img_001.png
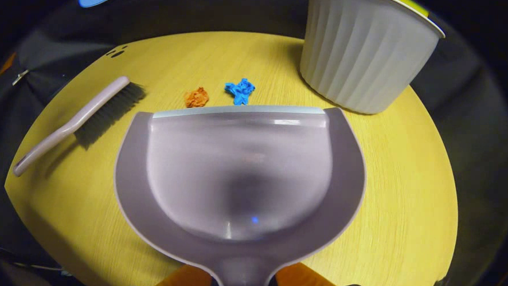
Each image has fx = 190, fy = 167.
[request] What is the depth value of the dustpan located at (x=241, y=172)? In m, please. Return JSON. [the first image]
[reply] {"value_m": 0.166}
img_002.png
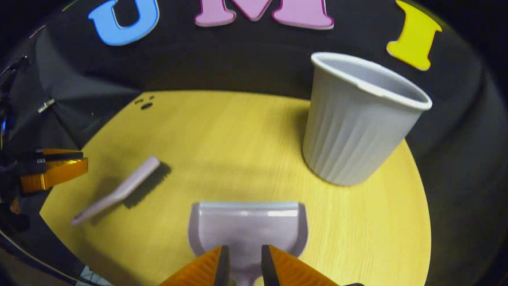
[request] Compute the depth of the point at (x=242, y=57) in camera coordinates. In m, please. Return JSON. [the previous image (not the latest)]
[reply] {"value_m": 0.381}
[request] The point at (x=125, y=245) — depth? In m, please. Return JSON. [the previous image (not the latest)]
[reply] {"value_m": 0.137}
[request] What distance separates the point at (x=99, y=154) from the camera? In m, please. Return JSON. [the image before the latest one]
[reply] {"value_m": 0.211}
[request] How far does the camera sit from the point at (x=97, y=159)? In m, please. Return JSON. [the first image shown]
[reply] {"value_m": 0.206}
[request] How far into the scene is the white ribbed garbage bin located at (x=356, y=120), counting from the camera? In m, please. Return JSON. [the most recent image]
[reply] {"value_m": 0.255}
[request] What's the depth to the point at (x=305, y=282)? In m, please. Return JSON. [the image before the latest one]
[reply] {"value_m": 0.072}
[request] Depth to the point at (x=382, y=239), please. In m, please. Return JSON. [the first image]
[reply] {"value_m": 0.156}
